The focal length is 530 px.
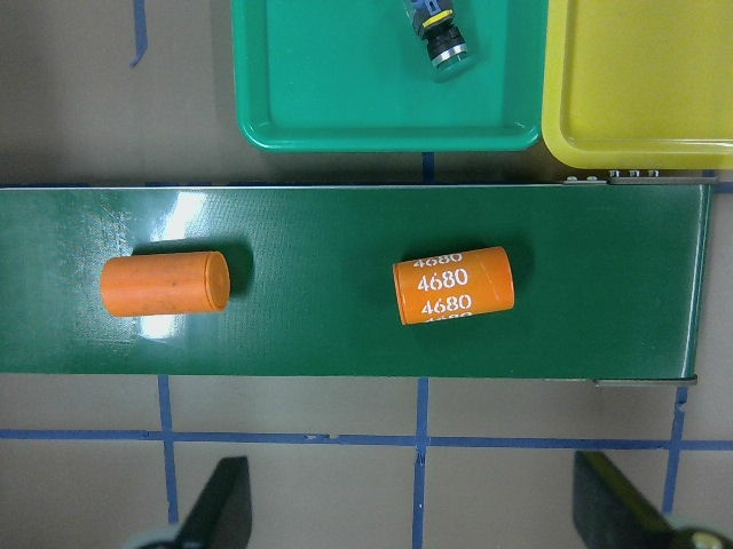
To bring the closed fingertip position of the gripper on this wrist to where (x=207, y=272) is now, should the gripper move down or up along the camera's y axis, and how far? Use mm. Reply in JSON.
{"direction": "up", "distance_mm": 59}

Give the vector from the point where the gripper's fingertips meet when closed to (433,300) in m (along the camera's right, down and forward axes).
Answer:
(0.034, -0.039, 0.217)

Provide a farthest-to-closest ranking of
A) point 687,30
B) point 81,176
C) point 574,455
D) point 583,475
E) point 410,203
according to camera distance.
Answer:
point 574,455
point 81,176
point 687,30
point 410,203
point 583,475

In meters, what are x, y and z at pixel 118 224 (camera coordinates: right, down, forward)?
(-0.194, -0.039, 0.412)

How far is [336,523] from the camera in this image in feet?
1.734

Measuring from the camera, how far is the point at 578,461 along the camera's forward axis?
142 mm

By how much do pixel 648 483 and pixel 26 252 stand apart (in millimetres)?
586

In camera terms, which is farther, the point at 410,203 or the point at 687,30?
the point at 687,30

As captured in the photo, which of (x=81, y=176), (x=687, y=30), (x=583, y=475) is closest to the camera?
(x=583, y=475)

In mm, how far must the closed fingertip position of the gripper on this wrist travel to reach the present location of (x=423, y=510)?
403

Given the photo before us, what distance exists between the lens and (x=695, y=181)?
386 mm

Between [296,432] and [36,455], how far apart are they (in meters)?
0.264

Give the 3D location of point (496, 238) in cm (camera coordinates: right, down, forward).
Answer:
(9.6, -2.7, 40.2)

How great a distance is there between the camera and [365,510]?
524mm

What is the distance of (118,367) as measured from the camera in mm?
431

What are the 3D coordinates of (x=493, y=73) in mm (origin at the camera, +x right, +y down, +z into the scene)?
(103, -168, 444)

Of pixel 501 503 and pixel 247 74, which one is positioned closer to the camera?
pixel 247 74

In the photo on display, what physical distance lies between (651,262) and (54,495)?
59.5 cm

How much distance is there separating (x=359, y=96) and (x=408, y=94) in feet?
0.136

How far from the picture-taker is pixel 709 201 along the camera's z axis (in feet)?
1.280

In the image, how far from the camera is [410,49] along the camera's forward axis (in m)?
0.443

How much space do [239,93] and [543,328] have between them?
12.05 inches

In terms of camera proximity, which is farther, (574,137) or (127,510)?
(127,510)

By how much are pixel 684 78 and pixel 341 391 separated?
1.314 feet

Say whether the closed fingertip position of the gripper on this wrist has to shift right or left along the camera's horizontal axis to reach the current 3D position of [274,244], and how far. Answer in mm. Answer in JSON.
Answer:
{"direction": "left", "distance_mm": 84}

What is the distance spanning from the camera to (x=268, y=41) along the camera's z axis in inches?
17.48

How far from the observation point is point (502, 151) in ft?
1.493
